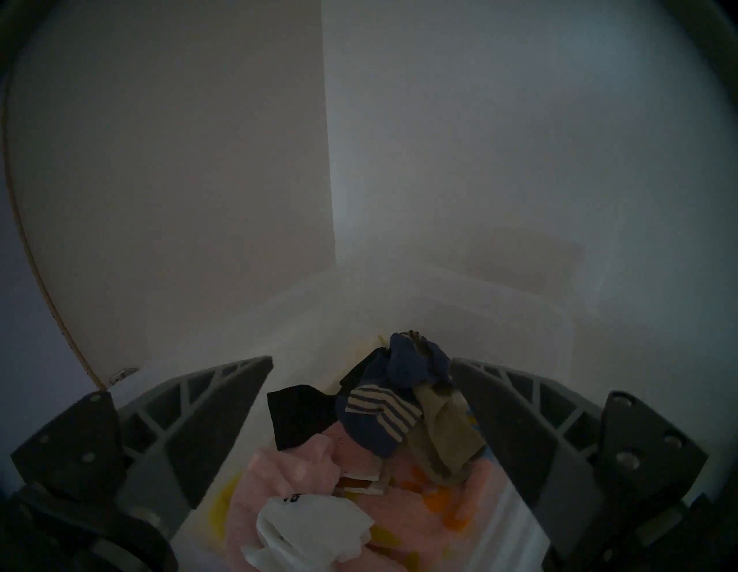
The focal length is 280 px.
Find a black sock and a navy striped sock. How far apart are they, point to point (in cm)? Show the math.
Black sock: at (295, 410), depth: about 33.2 cm
Navy striped sock: at (379, 410), depth: about 29.4 cm
Gap in the image plane: about 10.3 cm
Depth gap = 33.2 - 29.4 = 3.8 cm
Distance = sqrt(gap in the image plane^2 + depth gap^2) = sqrt(10.3^2 + 3.8^2) = 11.0 cm
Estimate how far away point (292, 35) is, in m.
0.406
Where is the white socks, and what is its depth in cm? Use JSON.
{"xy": [311, 528], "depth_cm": 19.6}
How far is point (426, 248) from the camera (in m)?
0.514
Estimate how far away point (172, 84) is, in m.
0.306
